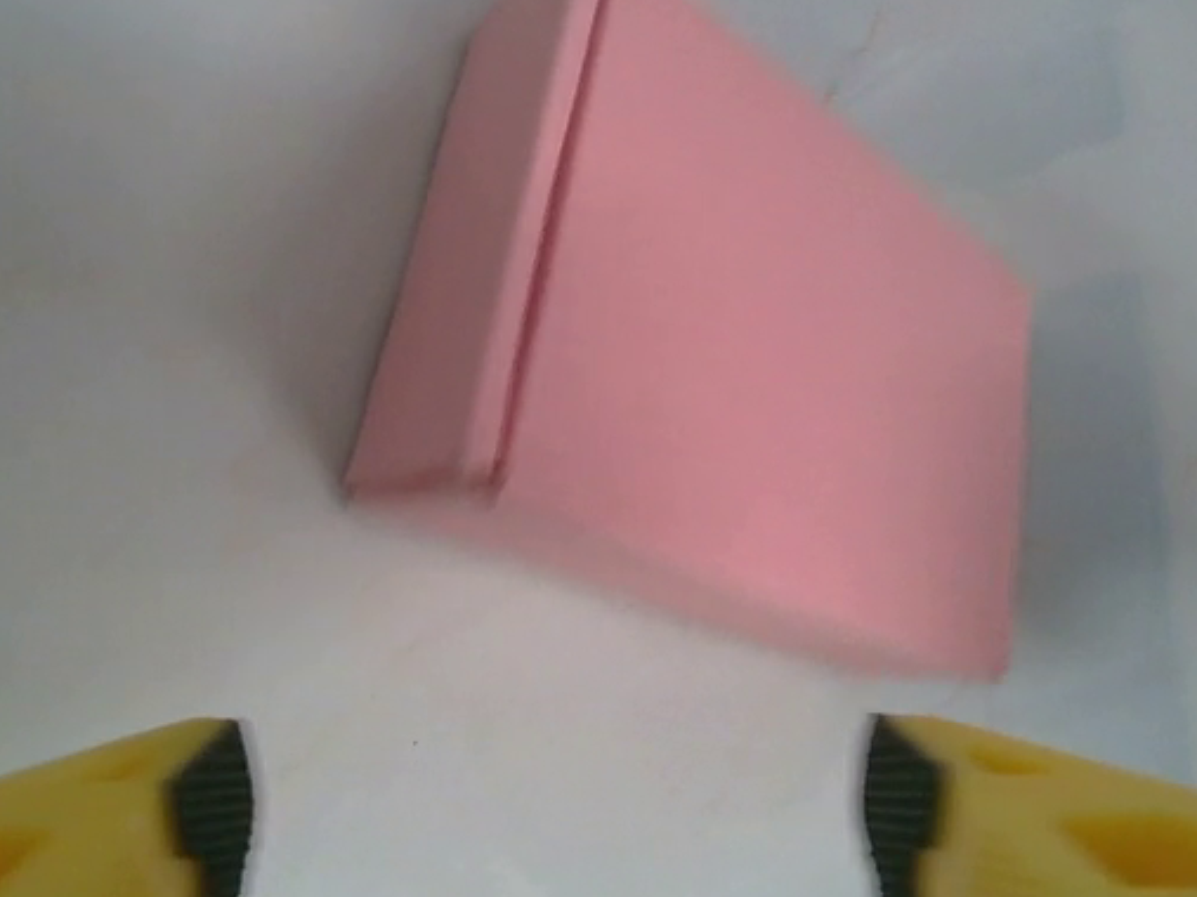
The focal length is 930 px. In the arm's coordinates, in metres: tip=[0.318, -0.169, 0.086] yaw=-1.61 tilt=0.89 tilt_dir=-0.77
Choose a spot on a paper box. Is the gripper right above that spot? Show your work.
Paper box: at (707, 371)
Spot straight below the gripper: (273, 697)
Gap right in the image ≈ 0.056 m
Gap up in the image ≈ 0.053 m
Image right, in the arm's axes = (cos(yaw), sin(yaw)) = (cos(-1.61), sin(-1.61)) = (-0.039, -0.999)
Image up, in the arm's axes = (-sin(yaw), cos(yaw)) = (0.999, -0.039)
Move = gap right × image right + gap up × image up = 0.056 × (-0.039, -0.999) + 0.053 × (0.999, -0.039) = (0.051, -0.058) m
Goal = tip + move = (0.318, -0.169) + (0.051, -0.058) = (0.369, -0.227) m
Length of the move = √(0.051² + (-0.058)²) = 0.077 m
Lined up (within 0.02 m)? 0.077 ≥ 0.02, so no
